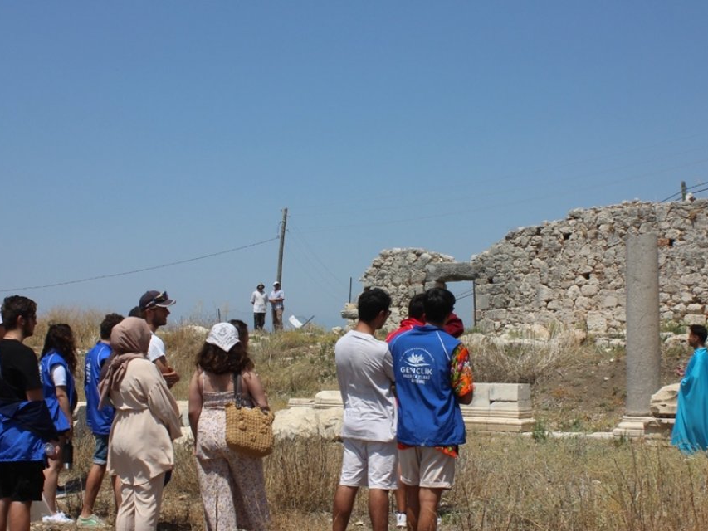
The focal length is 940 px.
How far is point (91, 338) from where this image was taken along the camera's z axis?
76.8 ft

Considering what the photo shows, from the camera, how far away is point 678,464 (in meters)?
8.04

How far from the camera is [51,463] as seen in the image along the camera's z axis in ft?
26.4

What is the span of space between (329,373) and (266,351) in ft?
9.82

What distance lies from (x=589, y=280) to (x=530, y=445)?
38.6ft

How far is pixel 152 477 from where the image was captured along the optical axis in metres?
5.85

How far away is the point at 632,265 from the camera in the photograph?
42.1 ft

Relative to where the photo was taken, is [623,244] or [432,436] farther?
[623,244]

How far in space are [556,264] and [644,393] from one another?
10.1 m

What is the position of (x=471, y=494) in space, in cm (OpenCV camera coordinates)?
(95, 185, 760)

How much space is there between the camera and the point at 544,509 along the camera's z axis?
20.5 ft

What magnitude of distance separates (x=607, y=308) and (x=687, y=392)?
37.9ft

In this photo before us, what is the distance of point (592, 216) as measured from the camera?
2133 centimetres

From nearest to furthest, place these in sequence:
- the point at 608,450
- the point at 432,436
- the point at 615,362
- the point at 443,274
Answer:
the point at 432,436
the point at 608,450
the point at 615,362
the point at 443,274

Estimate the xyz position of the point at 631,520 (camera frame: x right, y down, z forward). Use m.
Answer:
(1.64, 1.51, 5.50)

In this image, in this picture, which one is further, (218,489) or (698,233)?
(698,233)

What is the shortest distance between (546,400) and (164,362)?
901cm

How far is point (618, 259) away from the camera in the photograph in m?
20.9

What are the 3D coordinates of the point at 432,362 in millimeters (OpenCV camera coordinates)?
(483, 592, 5748)

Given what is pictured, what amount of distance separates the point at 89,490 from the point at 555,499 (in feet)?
11.7

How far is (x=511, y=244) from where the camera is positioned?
22.8 m

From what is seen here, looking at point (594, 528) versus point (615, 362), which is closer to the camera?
point (594, 528)

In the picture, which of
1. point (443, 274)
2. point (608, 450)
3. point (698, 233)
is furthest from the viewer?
point (443, 274)
